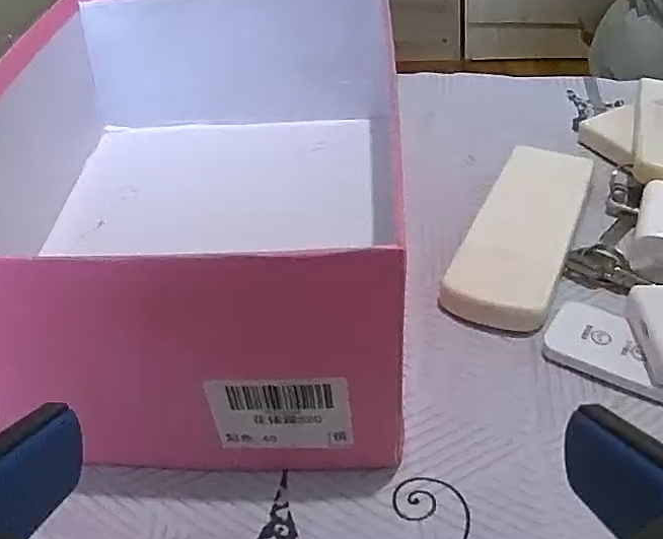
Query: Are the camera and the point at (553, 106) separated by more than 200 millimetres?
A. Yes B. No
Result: A.
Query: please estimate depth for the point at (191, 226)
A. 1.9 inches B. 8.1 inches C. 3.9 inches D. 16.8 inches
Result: D.
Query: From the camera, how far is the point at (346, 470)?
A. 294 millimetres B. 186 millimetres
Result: A.
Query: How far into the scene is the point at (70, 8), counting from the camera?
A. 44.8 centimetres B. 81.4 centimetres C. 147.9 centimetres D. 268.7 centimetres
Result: A.
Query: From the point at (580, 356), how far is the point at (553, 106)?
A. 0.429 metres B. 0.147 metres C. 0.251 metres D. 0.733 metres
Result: C.
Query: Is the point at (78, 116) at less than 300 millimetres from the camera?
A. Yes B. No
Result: B.
